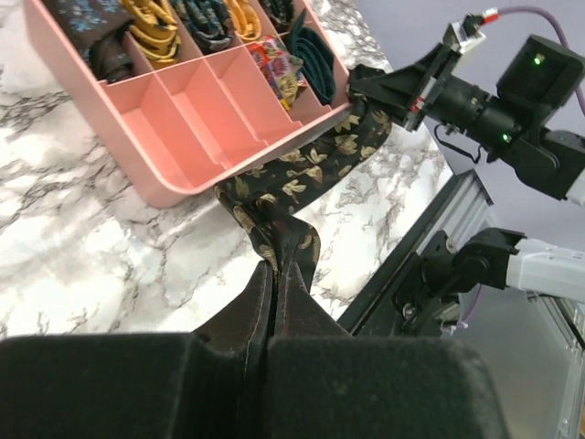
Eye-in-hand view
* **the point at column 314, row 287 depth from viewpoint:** 18.3 inches
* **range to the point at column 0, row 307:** 11.1 inches
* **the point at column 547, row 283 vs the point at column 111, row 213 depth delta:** 3.8 inches
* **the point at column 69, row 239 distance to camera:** 12.6 inches
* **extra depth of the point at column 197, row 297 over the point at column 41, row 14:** 3.8 inches
